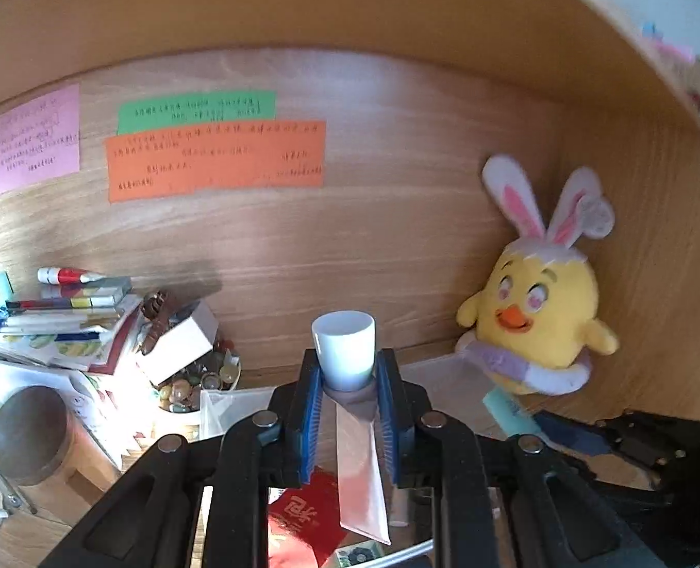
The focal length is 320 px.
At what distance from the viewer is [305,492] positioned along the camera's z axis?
0.193 meters

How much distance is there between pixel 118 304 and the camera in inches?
9.06

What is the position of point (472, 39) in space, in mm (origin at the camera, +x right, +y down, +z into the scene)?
(83, -167, 156)

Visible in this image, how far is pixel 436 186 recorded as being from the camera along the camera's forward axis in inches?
12.67

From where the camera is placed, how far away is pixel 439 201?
0.332m

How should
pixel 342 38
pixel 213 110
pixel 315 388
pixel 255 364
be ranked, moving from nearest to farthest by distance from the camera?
pixel 315 388 < pixel 342 38 < pixel 213 110 < pixel 255 364

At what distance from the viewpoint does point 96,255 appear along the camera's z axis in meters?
0.244

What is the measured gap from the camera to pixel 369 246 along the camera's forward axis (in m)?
0.335

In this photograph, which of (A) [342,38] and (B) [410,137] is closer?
(A) [342,38]

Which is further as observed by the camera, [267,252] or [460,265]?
[460,265]

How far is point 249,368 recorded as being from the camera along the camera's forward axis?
1.171 ft

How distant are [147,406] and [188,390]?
0.053 metres

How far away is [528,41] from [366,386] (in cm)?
21.6

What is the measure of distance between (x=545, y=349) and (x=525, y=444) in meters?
0.264

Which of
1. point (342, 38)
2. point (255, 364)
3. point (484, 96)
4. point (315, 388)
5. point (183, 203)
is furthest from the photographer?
point (255, 364)

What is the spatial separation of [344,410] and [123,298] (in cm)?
25.4

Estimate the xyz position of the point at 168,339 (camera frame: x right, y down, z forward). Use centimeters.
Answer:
(-15.3, 4.7, 23.4)

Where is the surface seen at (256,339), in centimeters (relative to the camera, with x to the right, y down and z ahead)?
(-10.5, 6.3, 34.4)

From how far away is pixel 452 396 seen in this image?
1.057 feet

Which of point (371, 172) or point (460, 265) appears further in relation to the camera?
point (460, 265)

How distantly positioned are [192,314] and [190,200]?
104 millimetres

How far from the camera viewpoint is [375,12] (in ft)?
0.443

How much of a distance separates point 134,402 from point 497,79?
49.2 centimetres
